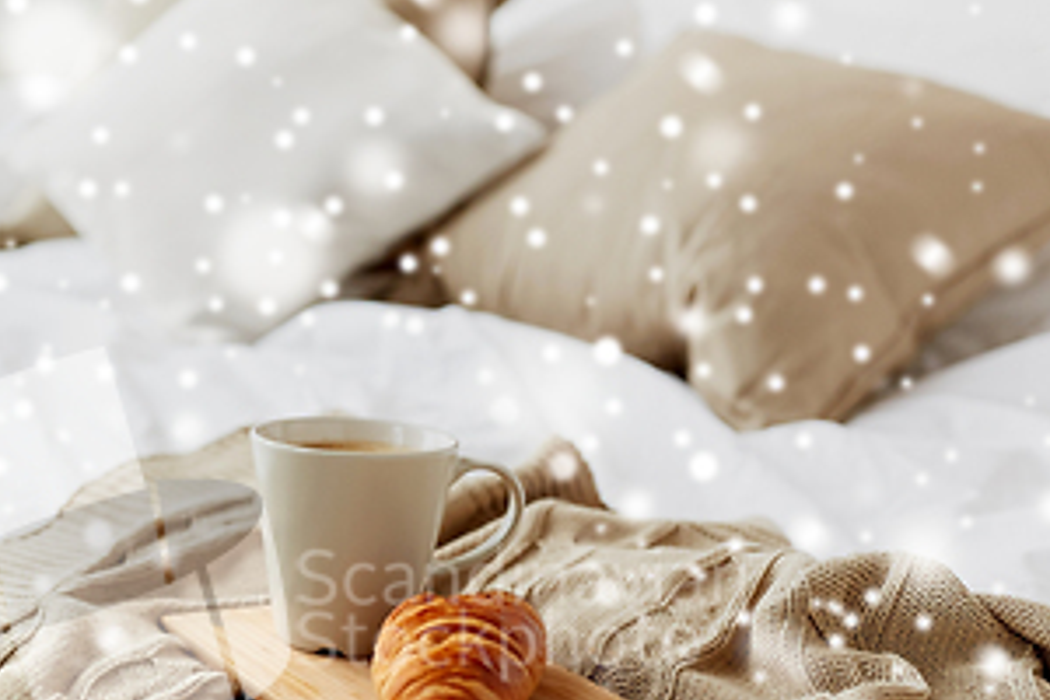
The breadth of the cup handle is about 39 millimetres.
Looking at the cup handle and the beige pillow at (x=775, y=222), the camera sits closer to the cup handle.
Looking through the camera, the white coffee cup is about 773 millimetres away.
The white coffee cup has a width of 107 millimetres.
